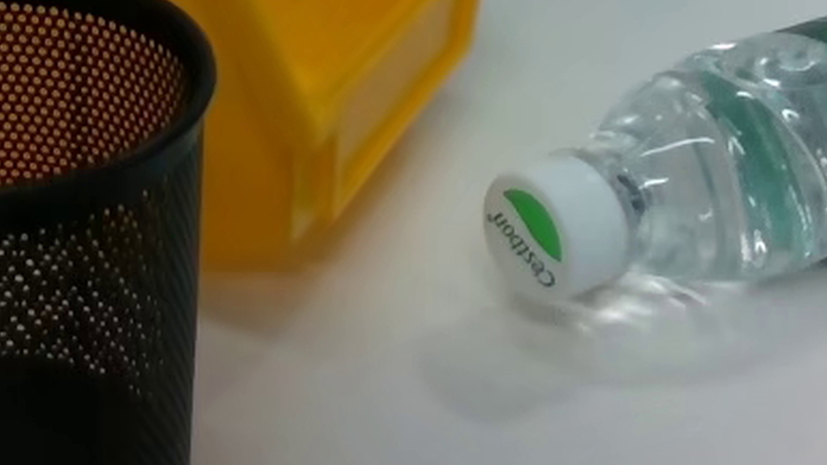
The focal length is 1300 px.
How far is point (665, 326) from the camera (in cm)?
33.1
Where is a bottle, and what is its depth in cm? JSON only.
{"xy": [780, 146], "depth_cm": 32.1}
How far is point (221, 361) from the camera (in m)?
0.309
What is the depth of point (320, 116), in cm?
28.6
